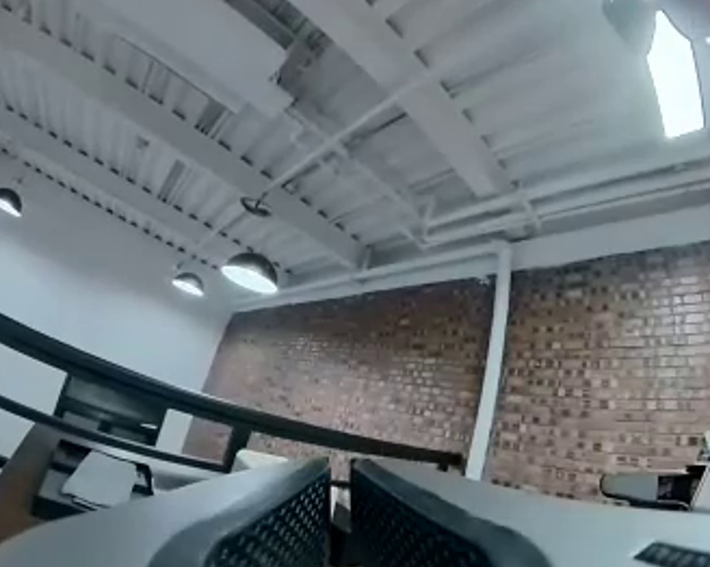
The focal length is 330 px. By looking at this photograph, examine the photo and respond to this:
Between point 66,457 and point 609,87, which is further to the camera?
point 609,87

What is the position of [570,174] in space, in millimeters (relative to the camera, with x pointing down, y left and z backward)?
(-827, -1618, -2147)

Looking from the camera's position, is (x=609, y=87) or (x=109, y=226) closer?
(x=609, y=87)

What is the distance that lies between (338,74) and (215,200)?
2583mm

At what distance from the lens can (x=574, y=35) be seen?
1.318 metres

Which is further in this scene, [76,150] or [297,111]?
[76,150]

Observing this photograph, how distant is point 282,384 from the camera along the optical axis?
4.261 m

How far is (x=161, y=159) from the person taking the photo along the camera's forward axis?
337.5 cm

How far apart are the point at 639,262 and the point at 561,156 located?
0.923 metres

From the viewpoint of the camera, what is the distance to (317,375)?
3.834 meters

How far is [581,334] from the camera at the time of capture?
6.396 ft

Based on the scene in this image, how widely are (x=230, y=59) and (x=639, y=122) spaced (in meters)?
2.573

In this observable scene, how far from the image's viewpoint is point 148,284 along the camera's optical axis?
494.2 cm

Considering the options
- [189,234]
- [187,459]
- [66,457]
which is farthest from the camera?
[189,234]

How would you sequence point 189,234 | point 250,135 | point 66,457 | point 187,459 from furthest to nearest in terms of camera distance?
point 189,234, point 250,135, point 187,459, point 66,457

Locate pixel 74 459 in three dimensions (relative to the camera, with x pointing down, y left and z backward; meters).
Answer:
(0.402, 0.638, -0.554)

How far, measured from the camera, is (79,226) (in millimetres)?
4234

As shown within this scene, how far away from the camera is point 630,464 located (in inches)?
55.00

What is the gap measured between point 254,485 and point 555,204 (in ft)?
8.542

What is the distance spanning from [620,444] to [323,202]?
10.920 ft

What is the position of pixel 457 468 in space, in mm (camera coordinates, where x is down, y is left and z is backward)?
(1327, -738, -2104)

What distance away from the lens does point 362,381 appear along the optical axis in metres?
3.255

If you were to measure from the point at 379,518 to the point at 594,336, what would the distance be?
240.7 cm
